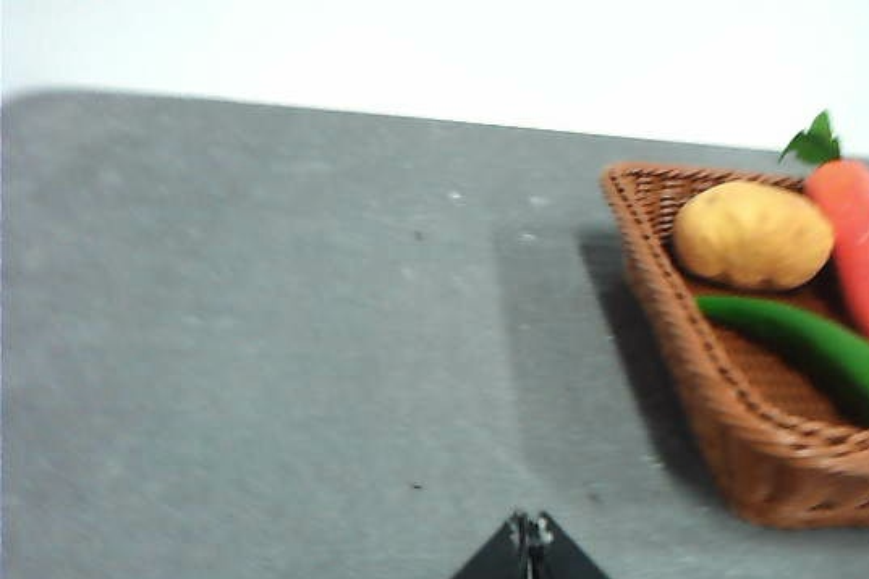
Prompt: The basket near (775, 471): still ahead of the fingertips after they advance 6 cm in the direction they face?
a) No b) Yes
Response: b)

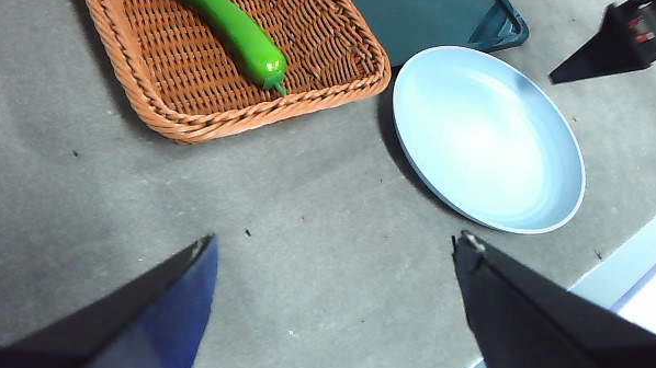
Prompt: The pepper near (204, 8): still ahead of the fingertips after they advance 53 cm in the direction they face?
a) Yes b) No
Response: b)

